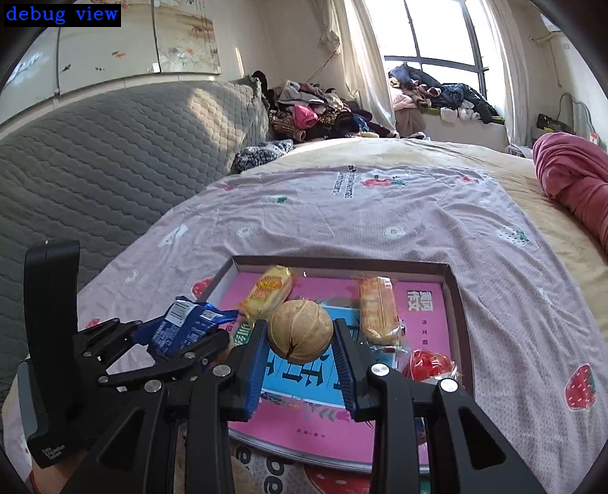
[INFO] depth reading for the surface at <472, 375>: 137 millimeters
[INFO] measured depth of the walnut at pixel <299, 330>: 103 millimeters
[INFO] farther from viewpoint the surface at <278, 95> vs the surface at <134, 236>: The surface at <278, 95>
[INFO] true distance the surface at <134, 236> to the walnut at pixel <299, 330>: 747 millimeters
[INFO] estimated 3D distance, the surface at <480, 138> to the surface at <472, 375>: 2817 millimeters
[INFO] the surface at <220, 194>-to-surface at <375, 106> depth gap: 1075 millimeters
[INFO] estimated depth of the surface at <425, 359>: 147 millimeters
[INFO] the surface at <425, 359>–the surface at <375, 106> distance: 2319 millimeters
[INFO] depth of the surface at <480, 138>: 1694 millimeters
